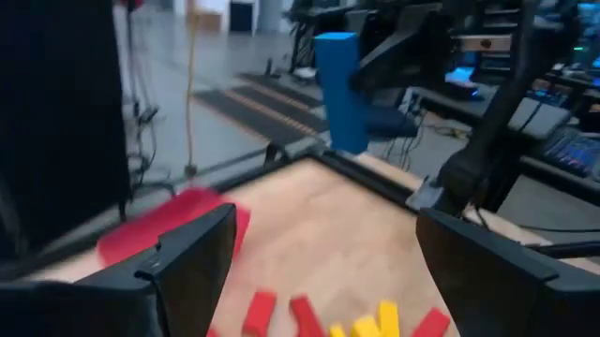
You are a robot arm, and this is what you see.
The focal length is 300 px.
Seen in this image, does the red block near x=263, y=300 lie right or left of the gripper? left
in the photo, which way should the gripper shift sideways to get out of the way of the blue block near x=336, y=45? left
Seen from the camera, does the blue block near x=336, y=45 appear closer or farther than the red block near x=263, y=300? closer
